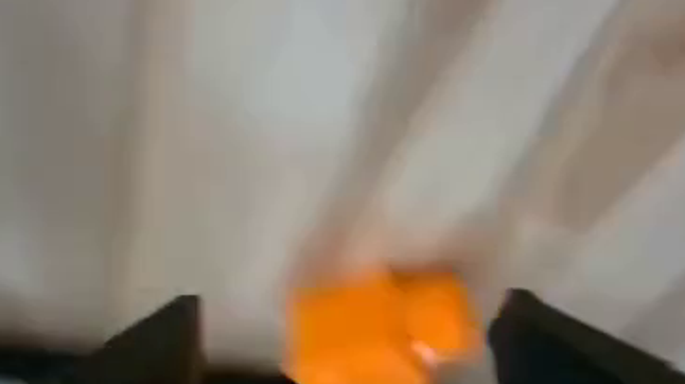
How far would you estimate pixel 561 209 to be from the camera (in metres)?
0.186

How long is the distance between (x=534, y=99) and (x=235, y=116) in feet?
0.243

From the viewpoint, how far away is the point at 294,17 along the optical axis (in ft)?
0.443

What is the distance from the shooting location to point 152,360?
76mm

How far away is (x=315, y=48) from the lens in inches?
5.55

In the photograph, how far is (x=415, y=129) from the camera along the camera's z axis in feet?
0.527

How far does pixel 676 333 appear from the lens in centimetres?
24.3

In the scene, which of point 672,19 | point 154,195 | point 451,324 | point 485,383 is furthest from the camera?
point 485,383

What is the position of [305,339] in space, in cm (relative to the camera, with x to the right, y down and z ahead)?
(-1.2, 4.8, 20.0)

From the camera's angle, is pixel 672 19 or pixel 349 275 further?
pixel 349 275

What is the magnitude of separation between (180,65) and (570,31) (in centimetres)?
8.9

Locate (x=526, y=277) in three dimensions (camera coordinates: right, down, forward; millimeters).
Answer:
(61, 29, 211)

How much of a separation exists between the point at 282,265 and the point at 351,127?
62 mm

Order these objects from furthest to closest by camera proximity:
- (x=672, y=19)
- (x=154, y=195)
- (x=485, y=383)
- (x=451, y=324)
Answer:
1. (x=485, y=383)
2. (x=451, y=324)
3. (x=154, y=195)
4. (x=672, y=19)

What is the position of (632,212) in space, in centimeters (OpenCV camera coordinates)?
(8.6, 0.6, 18.9)

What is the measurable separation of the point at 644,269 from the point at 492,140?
86mm

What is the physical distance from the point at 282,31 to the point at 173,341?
7.9cm

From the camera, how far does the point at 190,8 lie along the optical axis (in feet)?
0.432

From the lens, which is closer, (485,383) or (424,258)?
(424,258)

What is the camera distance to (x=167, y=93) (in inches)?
5.81

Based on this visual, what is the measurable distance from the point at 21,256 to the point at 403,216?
123mm

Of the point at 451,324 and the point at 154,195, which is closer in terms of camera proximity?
the point at 154,195

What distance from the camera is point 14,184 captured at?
0.546ft
